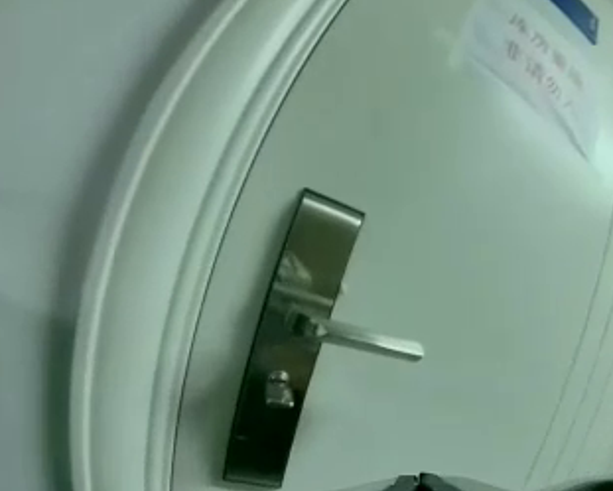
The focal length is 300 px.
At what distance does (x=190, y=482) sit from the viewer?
11.06 inches

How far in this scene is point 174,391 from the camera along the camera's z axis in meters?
0.293

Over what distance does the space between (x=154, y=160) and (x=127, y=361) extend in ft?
0.616

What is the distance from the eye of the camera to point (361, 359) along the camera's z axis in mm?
317

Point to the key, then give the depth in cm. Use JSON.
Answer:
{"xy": [276, 391], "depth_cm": 29.3}

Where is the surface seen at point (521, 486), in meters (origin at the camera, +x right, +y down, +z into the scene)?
(0.359, 0.417, 0.316)

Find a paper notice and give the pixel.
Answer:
(535, 48)

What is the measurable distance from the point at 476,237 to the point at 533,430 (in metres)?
0.352

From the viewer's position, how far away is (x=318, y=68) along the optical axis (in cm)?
34.7

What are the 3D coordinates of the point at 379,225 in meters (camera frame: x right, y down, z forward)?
(0.080, -0.024, 0.337)

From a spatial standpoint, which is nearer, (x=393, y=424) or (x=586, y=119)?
(x=393, y=424)

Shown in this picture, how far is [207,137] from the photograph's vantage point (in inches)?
12.18

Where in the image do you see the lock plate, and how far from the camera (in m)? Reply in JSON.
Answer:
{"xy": [290, 344], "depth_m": 0.302}

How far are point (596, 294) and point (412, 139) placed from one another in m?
0.432

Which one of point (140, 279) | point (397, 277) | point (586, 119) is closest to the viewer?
point (140, 279)

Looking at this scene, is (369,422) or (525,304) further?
(525,304)

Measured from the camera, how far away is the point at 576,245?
37.0 cm

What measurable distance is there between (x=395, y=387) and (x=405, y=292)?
118 millimetres

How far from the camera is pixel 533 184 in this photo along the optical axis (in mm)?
368

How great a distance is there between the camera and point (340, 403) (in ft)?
1.014
